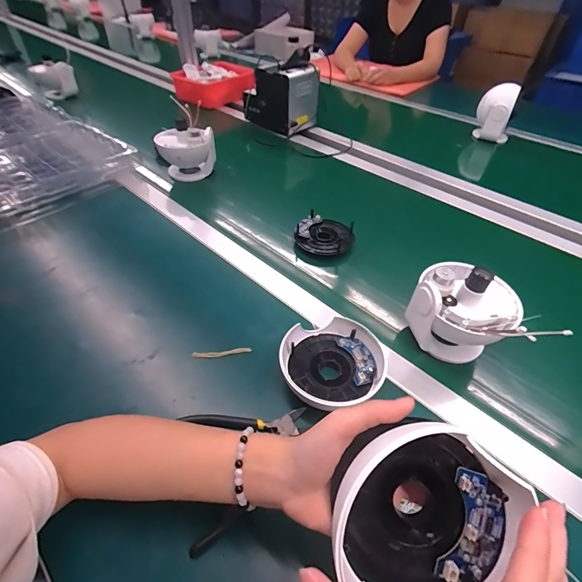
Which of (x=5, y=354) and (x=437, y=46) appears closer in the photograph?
(x=5, y=354)

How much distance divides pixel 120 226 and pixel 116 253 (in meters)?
0.06

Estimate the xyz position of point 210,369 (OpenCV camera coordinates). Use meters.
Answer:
(-0.098, 0.095, 0.413)

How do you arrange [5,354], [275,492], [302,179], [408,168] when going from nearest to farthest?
[275,492] < [5,354] < [408,168] < [302,179]

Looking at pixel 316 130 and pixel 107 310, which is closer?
pixel 107 310

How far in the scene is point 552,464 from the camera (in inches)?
15.25

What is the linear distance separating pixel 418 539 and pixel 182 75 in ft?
4.38

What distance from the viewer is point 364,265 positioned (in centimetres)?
112.9

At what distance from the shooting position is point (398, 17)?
5.092ft

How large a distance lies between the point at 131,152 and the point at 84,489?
2.056ft

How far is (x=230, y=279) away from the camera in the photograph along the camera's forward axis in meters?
0.51

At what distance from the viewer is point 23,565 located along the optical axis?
24.3cm

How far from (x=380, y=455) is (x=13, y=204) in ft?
2.34

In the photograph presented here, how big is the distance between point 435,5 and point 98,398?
6.370 ft

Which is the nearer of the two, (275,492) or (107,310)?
(275,492)

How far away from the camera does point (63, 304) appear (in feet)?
1.60

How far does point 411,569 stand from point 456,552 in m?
0.03

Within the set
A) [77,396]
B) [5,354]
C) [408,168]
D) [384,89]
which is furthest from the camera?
[384,89]

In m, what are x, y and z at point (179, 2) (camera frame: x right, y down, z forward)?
(-0.366, -0.945, 1.113)

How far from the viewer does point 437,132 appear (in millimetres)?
1748

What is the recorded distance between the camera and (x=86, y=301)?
0.49m

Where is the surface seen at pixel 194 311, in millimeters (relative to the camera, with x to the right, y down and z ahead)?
(-133, 28, 471)

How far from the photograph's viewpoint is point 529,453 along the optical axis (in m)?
0.40
